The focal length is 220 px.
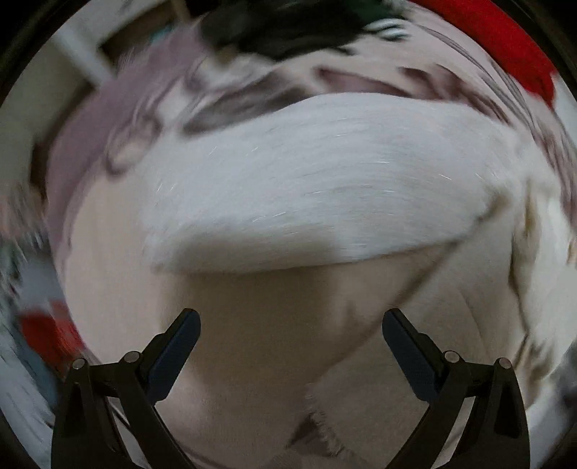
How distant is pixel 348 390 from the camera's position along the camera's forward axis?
14.1 cm

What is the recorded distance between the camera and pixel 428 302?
14.5 centimetres

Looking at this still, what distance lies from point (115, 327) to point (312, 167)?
0.905 feet

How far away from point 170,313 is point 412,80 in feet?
1.216

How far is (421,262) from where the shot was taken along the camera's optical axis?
6.15 inches

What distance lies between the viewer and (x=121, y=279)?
199 mm

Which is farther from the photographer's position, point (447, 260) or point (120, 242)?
point (120, 242)

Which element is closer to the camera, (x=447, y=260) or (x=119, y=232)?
(x=447, y=260)

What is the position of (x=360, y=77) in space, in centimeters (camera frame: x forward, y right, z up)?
(17.5, 7.6, 18.3)

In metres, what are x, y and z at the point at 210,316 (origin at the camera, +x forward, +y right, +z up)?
(0.183, -0.070, -0.060)

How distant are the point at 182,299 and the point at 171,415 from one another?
0.464ft

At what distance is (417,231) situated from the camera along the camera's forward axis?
15.3 cm

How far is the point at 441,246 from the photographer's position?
0.156 m

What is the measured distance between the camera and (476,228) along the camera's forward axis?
148 millimetres

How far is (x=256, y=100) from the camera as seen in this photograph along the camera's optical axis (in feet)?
0.611

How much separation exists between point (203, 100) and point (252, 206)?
0.151 metres

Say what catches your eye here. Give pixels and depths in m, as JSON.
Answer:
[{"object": "patterned bed", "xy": [360, 83], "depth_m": 0.174}]
